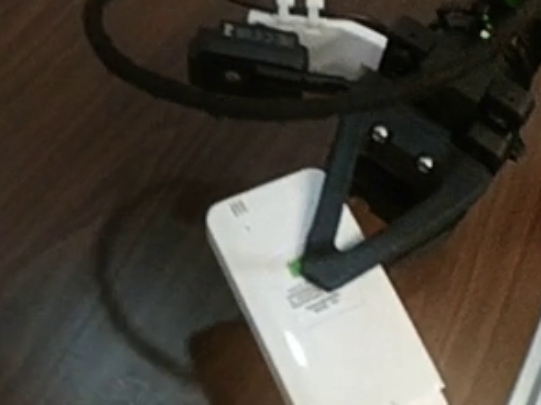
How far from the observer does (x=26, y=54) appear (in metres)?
0.400

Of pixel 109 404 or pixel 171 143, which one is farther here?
pixel 171 143

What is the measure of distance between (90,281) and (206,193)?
0.089 m

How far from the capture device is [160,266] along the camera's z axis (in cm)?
34.6

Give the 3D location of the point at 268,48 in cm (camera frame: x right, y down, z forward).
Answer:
(0.0, -6.7, 26.4)

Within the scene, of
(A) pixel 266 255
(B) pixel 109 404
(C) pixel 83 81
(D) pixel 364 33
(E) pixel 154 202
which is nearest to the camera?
(A) pixel 266 255

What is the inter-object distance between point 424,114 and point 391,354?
9.3cm

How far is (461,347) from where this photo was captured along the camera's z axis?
14.36 inches

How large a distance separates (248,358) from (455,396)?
0.129 meters

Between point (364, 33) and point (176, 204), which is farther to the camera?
point (176, 204)

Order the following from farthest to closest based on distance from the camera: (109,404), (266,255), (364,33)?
1. (109,404)
2. (364,33)
3. (266,255)

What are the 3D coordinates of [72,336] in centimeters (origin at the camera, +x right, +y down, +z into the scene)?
(-10.7, 7.2, 31.6)

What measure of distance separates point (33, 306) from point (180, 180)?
118mm

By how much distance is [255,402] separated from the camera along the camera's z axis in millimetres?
321

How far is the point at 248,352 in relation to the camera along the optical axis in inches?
13.13

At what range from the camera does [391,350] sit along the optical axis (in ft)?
0.720

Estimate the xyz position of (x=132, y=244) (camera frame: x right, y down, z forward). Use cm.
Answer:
(-7.9, 2.4, 34.9)

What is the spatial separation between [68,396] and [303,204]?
16.6cm

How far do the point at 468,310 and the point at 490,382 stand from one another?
4.7 centimetres

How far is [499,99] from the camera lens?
0.732 feet

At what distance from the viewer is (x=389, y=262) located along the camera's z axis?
0.761 ft

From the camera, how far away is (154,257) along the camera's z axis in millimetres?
348

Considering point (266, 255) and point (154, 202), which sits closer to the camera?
point (266, 255)
